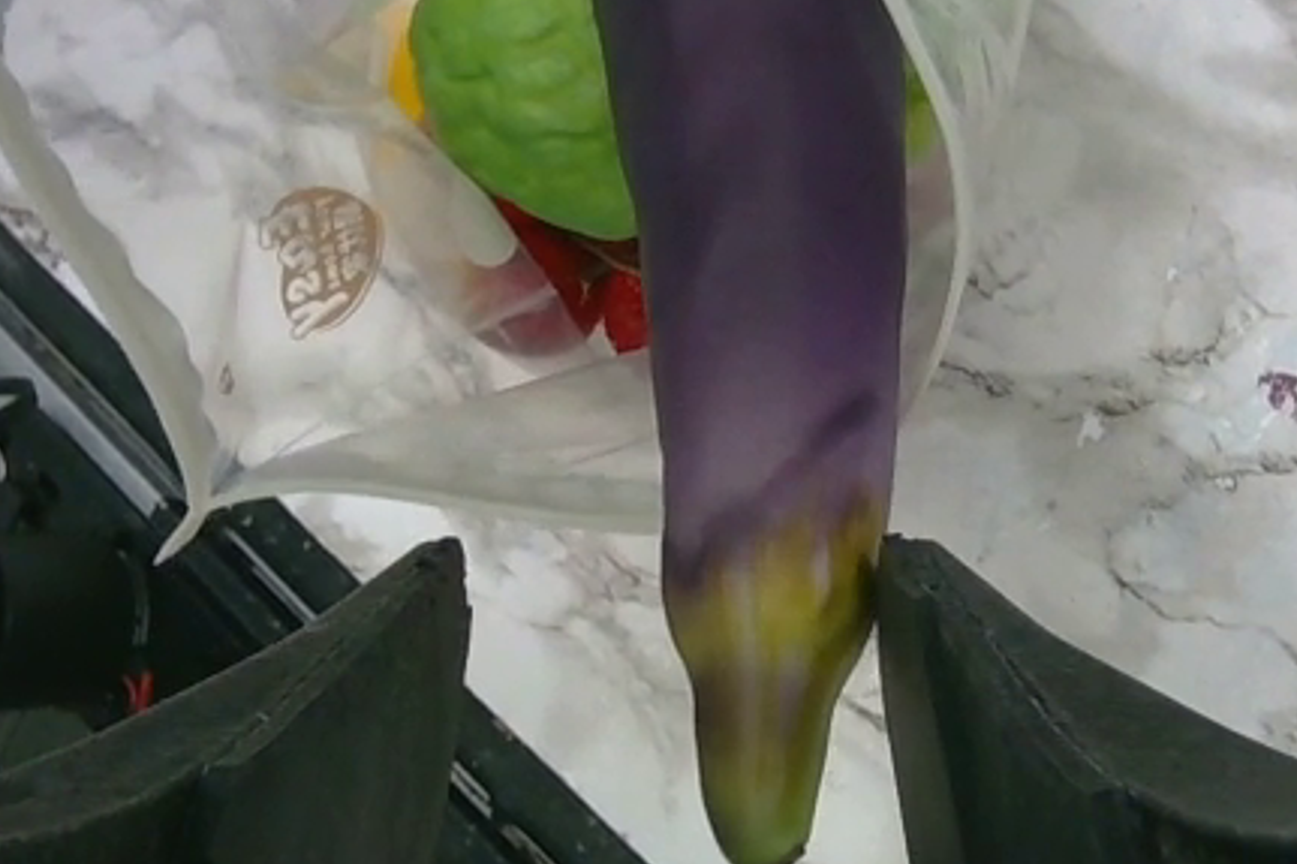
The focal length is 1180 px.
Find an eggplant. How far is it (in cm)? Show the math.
Location: (756, 64)
Edge pixels: (646, 286), (903, 254)
Span in pixels = √((903 − 646)² + (286 − 254)²) = 259 px
Physical span ≈ 3.6 cm
Distance = focal length × physical span / span in pixels = 1180 × 3.6 / 259 = 16.4 cm
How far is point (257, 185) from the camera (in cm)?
43.8
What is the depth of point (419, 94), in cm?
24.6
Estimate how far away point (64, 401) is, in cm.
47.0
